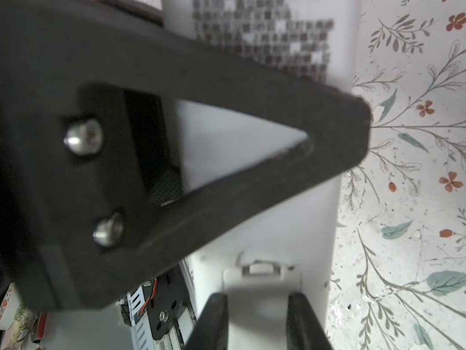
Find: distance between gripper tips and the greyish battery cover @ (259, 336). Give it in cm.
1.2

